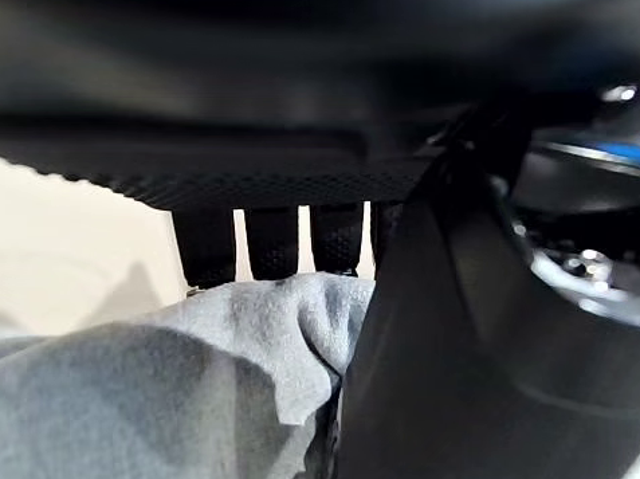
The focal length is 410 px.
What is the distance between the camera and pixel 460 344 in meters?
0.056

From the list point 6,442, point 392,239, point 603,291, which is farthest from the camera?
point 6,442

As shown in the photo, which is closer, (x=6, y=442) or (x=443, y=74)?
(x=443, y=74)

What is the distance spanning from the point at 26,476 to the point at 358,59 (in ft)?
0.370

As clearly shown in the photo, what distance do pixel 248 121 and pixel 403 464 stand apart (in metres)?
0.060

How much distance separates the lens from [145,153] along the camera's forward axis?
2.65 inches

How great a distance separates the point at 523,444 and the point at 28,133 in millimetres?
85

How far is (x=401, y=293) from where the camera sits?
64mm

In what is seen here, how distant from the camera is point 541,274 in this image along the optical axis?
48mm

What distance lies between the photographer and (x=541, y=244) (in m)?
0.056

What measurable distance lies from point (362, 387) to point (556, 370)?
0.034 meters

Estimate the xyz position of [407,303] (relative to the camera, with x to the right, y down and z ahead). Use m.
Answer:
(0.013, 0.010, 0.063)

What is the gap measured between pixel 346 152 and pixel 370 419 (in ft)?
0.153

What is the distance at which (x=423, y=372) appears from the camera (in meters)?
0.061

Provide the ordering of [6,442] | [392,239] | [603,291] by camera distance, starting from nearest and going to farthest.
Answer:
[603,291], [392,239], [6,442]

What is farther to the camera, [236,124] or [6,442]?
[6,442]

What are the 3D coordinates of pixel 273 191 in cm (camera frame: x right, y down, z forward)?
(-1.0, -1.0, 8.6)

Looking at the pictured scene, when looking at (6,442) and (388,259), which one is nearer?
(388,259)

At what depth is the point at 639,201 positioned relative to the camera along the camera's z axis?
55mm

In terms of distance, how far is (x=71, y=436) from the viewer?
0.308 ft

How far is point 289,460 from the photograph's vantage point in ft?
0.272

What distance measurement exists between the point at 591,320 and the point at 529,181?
19 mm

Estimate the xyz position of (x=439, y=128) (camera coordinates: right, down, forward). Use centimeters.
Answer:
(1.8, -1.7, 6.2)
